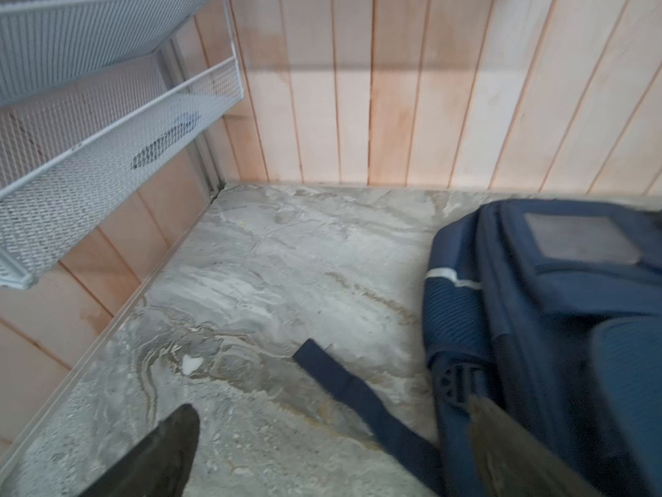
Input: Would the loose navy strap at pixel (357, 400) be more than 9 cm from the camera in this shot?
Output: Yes
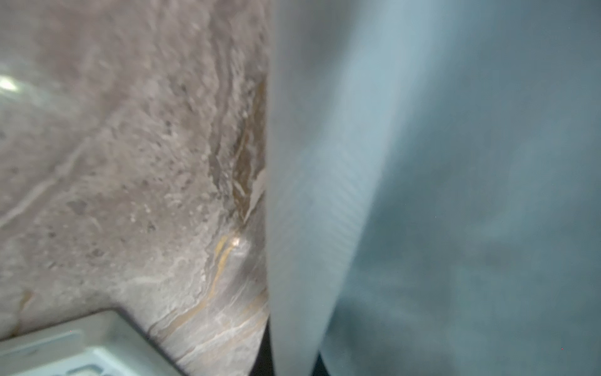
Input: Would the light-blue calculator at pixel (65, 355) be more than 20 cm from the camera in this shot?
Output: No
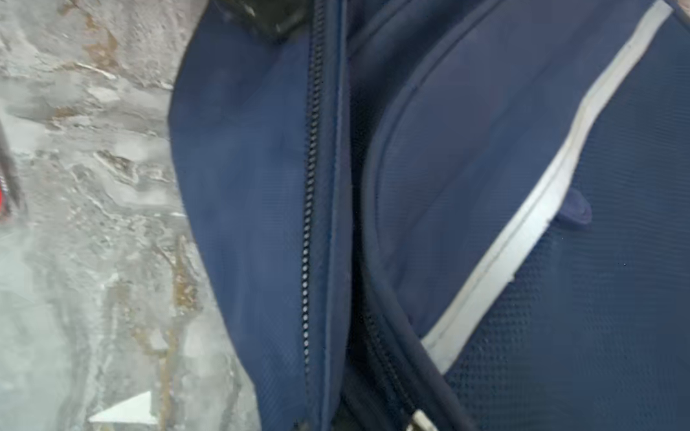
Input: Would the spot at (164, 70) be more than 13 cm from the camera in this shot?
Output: Yes
